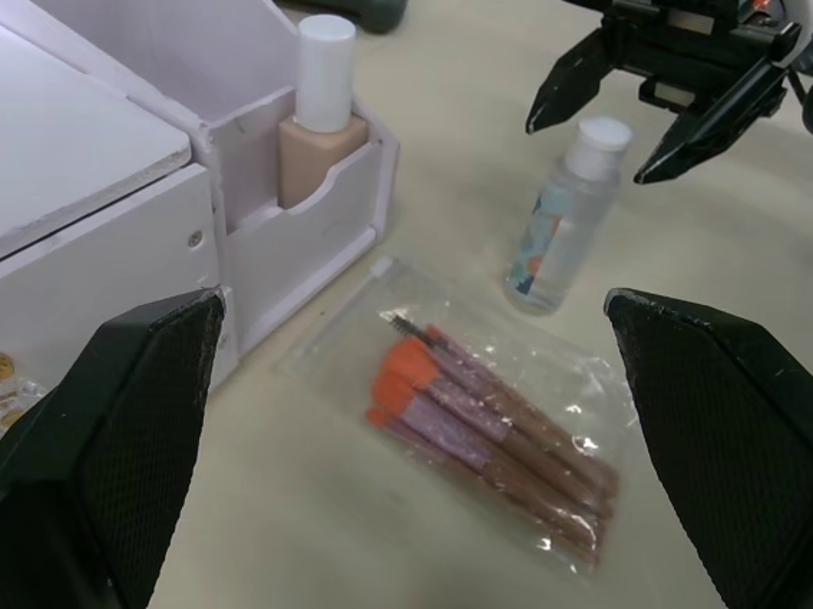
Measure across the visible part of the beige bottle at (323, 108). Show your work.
Physical span: about 7.0 cm
Opposite edges: (323, 15), (323, 179)
Apparent span = 179 - 15 = 164 px
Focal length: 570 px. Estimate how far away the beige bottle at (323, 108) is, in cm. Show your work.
Depth = focal length * physical span / apparent span = 570 * 7.0 / 164 = 24.3 cm
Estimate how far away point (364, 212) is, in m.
0.286
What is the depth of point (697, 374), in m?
0.076
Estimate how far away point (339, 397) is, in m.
0.243
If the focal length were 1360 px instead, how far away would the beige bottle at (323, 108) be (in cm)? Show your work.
Depth = focal length * physical span / apparent span = 1360 * 7.0 / 164 = 58.0 cm
